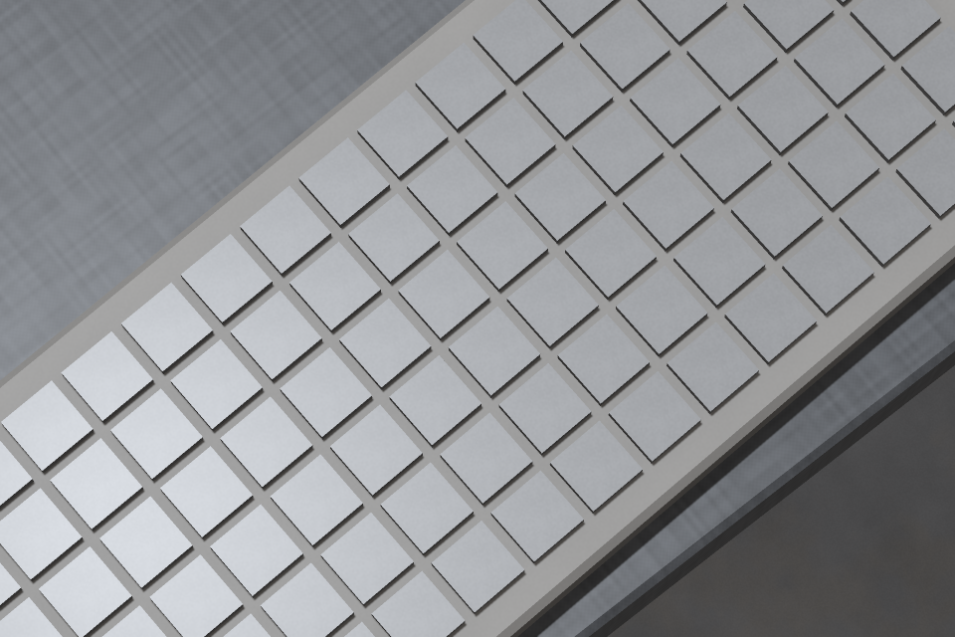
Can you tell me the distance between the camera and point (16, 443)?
921 mm

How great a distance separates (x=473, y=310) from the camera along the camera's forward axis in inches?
36.48

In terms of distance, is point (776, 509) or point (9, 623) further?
point (776, 509)

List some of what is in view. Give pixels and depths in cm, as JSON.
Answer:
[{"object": "keyboard", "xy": [480, 320], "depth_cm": 92.6}]

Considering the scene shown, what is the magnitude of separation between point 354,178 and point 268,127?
0.111 ft

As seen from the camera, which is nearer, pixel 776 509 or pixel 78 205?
pixel 78 205

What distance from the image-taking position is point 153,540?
913mm

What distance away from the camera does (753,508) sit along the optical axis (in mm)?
934

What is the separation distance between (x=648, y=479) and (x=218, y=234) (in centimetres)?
12.3

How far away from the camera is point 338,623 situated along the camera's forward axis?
2.978ft

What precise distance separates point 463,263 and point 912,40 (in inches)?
4.97

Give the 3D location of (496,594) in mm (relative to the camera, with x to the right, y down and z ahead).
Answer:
(5, 67, 911)

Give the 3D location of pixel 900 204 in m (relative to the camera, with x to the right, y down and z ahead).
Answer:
(0.105, -0.028, 0.933)

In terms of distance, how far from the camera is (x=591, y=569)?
0.920 meters

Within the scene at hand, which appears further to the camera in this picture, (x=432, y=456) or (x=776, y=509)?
(x=776, y=509)

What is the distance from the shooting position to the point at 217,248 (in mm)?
930

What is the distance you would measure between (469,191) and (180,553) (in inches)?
4.52

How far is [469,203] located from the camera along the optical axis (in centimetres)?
93.3
